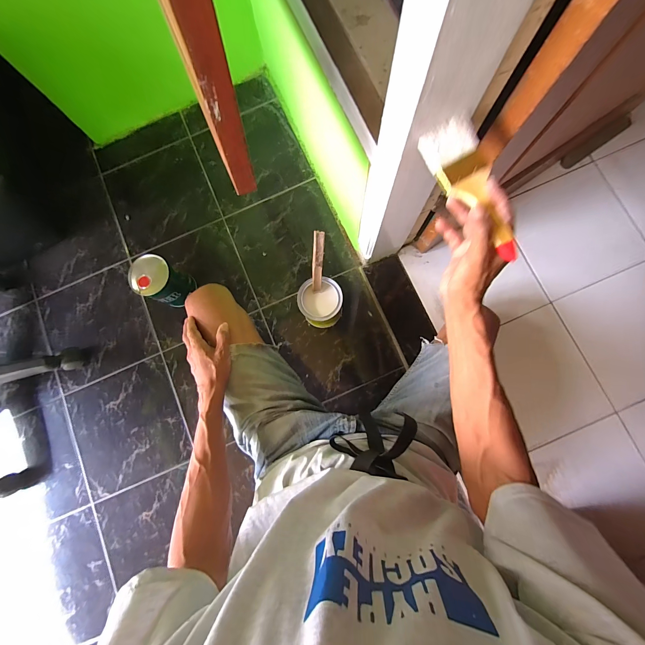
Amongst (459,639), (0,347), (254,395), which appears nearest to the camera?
(459,639)

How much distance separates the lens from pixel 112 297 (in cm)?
83.4

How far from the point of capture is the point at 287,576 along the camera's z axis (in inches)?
9.88

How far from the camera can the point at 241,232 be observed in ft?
2.775

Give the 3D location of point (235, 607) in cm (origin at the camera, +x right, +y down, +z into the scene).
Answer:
(-6.9, 22.4, 22.9)

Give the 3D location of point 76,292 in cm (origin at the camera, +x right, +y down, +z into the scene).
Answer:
(-71.3, -8.8, 84.4)

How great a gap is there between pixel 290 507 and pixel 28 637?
110.9cm

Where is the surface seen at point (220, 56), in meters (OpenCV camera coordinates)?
(-0.081, -0.211, 0.231)

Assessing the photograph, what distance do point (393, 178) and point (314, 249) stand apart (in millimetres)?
240

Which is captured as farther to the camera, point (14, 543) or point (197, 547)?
point (14, 543)

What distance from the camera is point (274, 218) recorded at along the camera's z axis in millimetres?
843

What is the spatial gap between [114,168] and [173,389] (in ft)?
2.317

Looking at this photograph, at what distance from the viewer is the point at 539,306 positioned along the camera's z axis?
2.434 feet

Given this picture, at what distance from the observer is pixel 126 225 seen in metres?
0.868

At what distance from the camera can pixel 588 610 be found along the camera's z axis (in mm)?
197

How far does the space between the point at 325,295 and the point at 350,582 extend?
542 mm

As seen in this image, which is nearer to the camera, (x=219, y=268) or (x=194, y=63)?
(x=194, y=63)

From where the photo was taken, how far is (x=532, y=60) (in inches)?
12.33

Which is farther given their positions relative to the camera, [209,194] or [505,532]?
[209,194]

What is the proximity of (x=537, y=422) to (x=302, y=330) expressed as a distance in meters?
0.669

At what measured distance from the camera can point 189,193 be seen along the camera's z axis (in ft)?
2.843

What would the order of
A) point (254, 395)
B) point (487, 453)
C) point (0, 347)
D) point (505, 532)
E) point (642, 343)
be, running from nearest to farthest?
point (505, 532) < point (487, 453) < point (254, 395) < point (642, 343) < point (0, 347)

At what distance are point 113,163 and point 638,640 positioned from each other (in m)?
1.314
